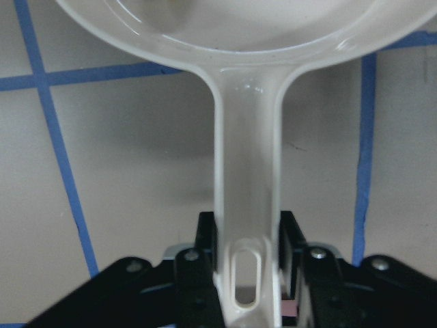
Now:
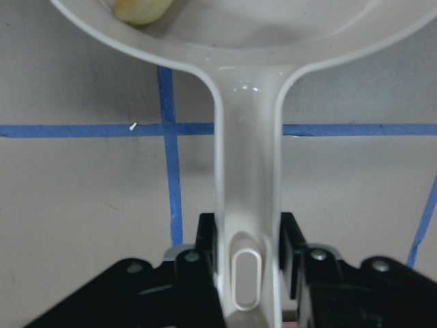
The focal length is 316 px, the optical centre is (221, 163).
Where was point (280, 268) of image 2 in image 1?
moved
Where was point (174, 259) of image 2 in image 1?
on the gripper
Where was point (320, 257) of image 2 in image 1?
on the gripper
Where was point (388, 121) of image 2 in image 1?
out of view
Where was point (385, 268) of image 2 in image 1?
on the gripper
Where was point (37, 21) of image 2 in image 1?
out of view
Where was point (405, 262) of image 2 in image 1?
out of view
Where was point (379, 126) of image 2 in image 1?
out of view
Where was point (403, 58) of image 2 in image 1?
out of view
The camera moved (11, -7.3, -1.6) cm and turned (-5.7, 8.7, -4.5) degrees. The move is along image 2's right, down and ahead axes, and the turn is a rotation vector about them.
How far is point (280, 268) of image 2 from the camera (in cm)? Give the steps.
Same point in image 1: it moved, so can't triangulate
Depth ~ 14.4 cm
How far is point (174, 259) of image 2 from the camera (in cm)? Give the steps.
Same point in image 1: it moves with the camera, so can't triangulate
Depth ~ 10.8 cm
